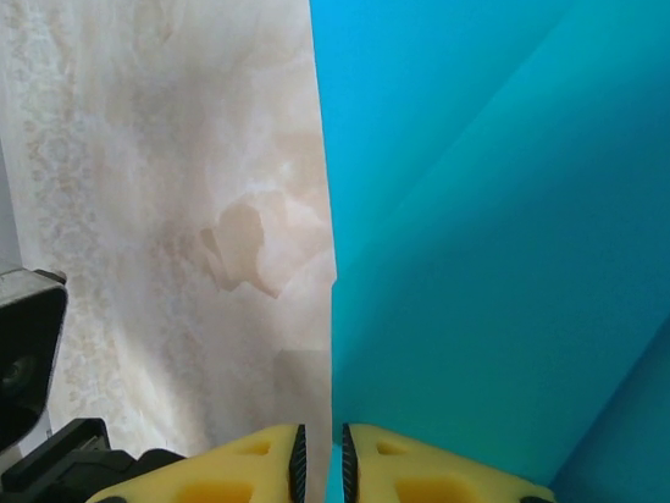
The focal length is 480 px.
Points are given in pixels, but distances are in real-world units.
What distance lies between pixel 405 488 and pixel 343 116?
67 mm

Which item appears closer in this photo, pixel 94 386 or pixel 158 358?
pixel 158 358

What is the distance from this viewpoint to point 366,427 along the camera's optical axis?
0.085 m

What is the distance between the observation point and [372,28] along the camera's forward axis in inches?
3.42

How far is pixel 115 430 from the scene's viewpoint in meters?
0.307

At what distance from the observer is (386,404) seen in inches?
3.67

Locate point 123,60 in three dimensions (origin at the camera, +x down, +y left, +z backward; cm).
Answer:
(-7.8, 8.6, -19.4)

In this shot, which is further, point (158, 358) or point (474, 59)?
point (158, 358)

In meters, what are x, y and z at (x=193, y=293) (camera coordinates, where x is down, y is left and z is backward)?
(0.016, 0.052, -0.175)

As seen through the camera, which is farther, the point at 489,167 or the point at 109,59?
the point at 109,59

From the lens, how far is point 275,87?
118 mm

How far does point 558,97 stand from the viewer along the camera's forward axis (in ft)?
0.208

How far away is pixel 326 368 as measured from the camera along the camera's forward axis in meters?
0.119

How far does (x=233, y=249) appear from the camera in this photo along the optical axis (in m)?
0.146

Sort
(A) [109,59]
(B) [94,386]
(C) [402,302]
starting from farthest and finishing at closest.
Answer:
(B) [94,386], (A) [109,59], (C) [402,302]

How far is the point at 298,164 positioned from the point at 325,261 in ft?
0.080

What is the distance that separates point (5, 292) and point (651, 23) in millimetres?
116

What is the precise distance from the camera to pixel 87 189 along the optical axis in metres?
0.268

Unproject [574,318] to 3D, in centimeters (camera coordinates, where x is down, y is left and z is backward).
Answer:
(0.9, -3.3, -6.6)

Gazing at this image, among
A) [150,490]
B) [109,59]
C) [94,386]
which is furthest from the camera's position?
[94,386]

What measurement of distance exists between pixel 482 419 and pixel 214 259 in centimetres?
10.5

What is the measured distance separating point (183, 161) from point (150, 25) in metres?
0.051

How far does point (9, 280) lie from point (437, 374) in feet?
0.297
